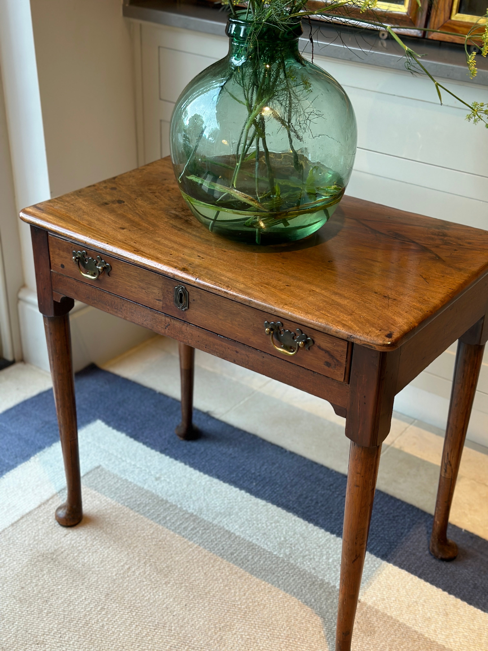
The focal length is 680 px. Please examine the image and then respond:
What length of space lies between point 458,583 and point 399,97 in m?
1.09

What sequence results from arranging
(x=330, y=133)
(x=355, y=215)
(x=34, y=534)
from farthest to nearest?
1. (x=34, y=534)
2. (x=355, y=215)
3. (x=330, y=133)

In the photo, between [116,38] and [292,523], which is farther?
[116,38]

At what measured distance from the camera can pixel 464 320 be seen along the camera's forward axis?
1.14 meters

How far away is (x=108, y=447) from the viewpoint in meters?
1.80

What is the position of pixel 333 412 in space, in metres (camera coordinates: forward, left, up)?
(1.98, -0.26, -0.25)

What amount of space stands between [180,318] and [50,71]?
0.97 metres

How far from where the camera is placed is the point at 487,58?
4.67 ft

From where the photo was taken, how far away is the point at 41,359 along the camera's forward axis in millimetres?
2104

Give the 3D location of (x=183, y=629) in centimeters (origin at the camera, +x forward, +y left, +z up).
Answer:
(132, 12, -59)

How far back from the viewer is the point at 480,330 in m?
1.23

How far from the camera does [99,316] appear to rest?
82.5 inches

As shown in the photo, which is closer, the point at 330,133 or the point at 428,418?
the point at 330,133

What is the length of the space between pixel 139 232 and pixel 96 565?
749 mm

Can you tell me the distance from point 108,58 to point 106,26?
0.08m

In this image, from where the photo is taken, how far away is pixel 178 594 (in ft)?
4.58

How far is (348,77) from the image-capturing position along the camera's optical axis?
1.61 meters

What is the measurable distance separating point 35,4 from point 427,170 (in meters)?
1.02

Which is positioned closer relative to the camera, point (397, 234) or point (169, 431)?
point (397, 234)

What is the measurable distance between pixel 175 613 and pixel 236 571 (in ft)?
0.53

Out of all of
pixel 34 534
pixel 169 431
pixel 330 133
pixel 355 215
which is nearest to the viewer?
pixel 330 133

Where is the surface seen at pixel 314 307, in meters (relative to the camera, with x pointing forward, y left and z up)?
(0.97, -0.10, 0.03)

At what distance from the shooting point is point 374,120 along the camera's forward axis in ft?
5.30
